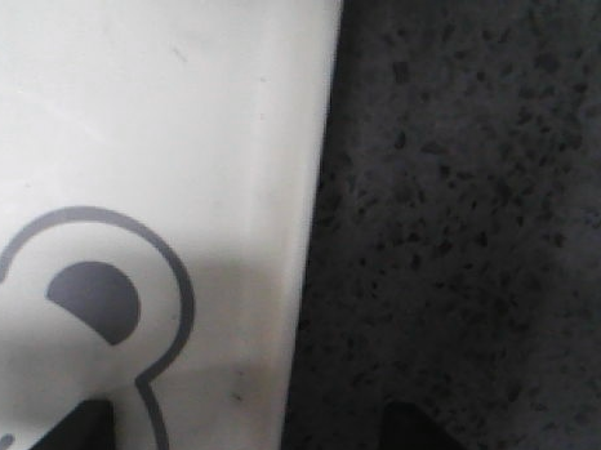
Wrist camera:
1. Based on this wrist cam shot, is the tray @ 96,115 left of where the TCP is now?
yes
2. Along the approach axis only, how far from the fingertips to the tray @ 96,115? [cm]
0.8 cm
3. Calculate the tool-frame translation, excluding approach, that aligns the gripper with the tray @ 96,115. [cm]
left by 2.6 cm, up by 6.0 cm
